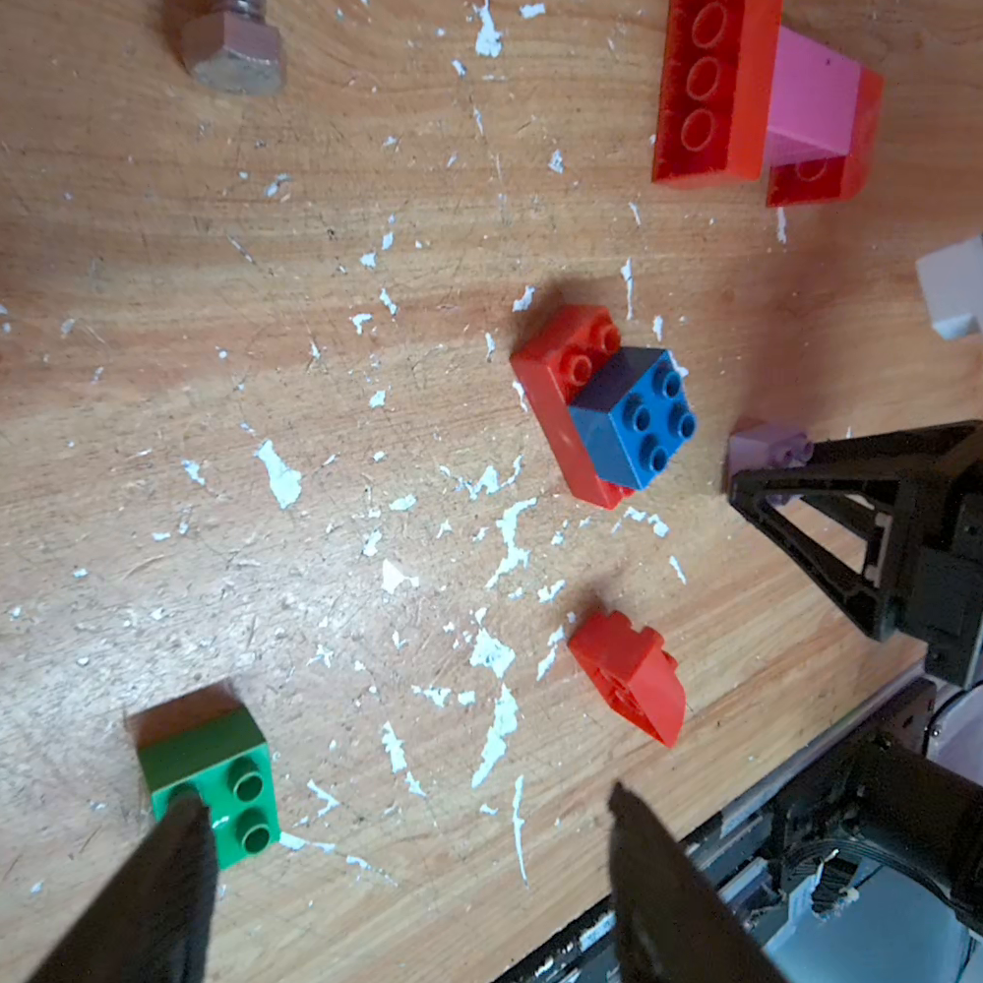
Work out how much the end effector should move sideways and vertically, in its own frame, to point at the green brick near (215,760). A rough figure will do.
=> 5 centimetres to the left, 6 centimetres down
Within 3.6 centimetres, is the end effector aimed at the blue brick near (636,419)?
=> no
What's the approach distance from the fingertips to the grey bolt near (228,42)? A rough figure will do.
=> 10 centimetres
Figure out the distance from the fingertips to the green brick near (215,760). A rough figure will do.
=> 10 centimetres
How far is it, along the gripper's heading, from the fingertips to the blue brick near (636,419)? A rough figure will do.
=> 14 centimetres
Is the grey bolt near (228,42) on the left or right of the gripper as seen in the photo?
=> left
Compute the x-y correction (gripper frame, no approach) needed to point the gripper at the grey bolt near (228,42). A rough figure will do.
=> 4 centimetres to the left, 10 centimetres up
